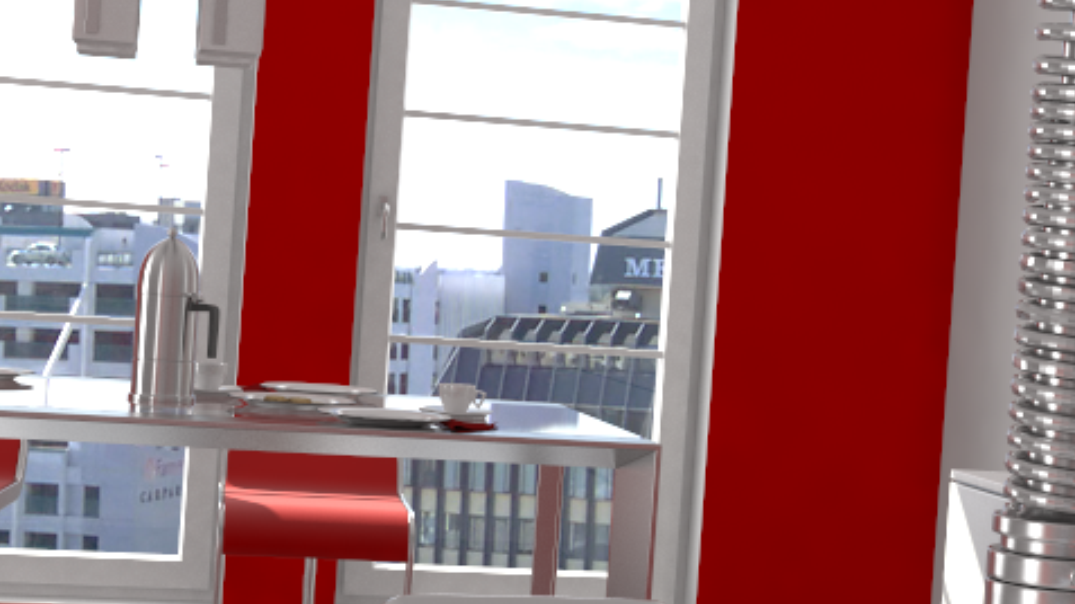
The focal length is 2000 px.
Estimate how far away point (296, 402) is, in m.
3.357
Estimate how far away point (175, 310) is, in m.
3.281
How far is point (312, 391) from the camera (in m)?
3.655
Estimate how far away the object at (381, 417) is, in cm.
316.4
